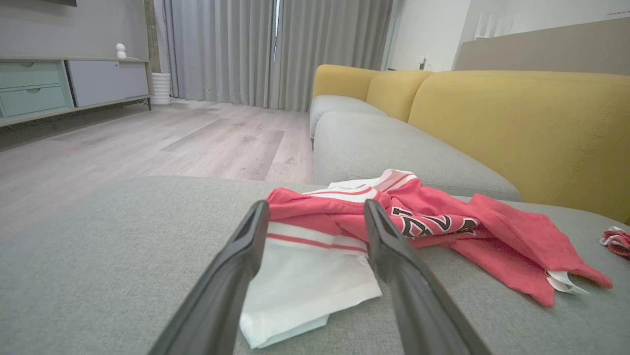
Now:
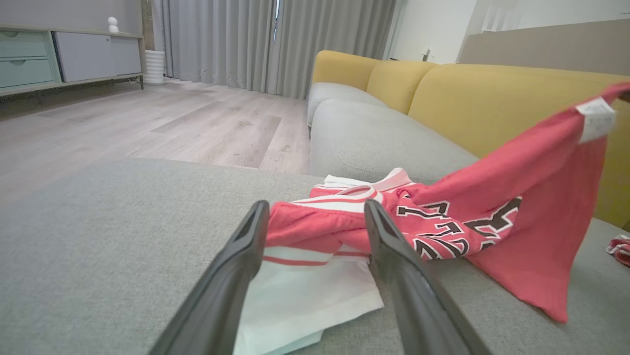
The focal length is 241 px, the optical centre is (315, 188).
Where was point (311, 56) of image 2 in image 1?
[311, 71]
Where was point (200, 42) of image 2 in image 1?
[204, 62]
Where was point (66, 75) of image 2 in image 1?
[78, 100]
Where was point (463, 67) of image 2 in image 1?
[460, 74]
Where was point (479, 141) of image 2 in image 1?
[478, 144]
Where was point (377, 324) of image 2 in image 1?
[377, 310]
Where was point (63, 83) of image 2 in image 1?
[75, 108]
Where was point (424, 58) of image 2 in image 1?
[421, 66]
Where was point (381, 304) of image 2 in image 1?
[379, 293]
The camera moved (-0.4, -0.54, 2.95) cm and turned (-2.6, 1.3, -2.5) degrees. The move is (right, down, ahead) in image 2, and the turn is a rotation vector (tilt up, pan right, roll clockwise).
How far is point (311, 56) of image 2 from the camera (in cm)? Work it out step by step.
Match in image 1: (311, 71)
Lens distortion: small
Corrected for the turn = (311, 71) rotated by (2.6, -1.3, 2.5) degrees = (311, 57)
Shift in y = 57 - 56 = 1 px, too small to triangulate
Depth ≈ 324.4 cm
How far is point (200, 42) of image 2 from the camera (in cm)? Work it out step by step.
Match in image 1: (204, 62)
Lens distortion: small
Corrected for the turn = (204, 62) rotated by (2.6, -1.3, 2.5) degrees = (200, 41)
Shift in y = 41 - 42 = -1 px, too small to triangulate
Depth ≈ 311.0 cm
